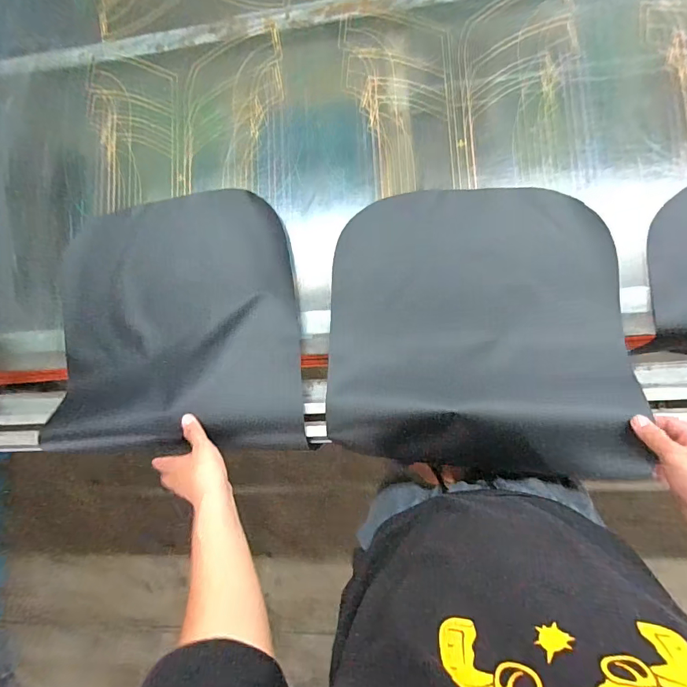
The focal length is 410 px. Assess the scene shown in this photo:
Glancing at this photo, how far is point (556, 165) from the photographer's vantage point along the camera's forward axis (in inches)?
24.67

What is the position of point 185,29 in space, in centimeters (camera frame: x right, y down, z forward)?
(-29.7, -58.9, 76.4)

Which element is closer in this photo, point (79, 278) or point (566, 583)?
point (566, 583)

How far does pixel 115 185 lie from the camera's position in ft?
2.448

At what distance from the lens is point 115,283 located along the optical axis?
0.711 m

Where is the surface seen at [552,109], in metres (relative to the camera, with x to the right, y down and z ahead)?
(0.326, -0.366, 0.634)

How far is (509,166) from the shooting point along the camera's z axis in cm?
63.4

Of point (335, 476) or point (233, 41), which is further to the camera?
point (335, 476)

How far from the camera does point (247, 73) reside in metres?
0.717

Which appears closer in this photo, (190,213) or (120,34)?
(190,213)

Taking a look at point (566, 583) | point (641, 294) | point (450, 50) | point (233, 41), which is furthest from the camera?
point (233, 41)

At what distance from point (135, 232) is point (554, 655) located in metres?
0.793

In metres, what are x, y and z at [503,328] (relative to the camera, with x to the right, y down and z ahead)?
(0.242, -0.023, 0.614)

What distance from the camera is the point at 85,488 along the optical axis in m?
1.582

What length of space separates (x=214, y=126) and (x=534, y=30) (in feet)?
1.794

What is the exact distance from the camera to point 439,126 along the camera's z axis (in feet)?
2.167

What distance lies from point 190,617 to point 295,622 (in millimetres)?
914

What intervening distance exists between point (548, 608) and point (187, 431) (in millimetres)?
483

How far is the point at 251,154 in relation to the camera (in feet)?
2.314

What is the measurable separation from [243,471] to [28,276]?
0.742 m

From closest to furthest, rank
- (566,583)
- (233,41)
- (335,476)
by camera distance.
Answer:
(566,583) → (233,41) → (335,476)

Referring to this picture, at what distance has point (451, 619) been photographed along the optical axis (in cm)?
29.0

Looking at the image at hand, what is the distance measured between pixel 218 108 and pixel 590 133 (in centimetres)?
61.5
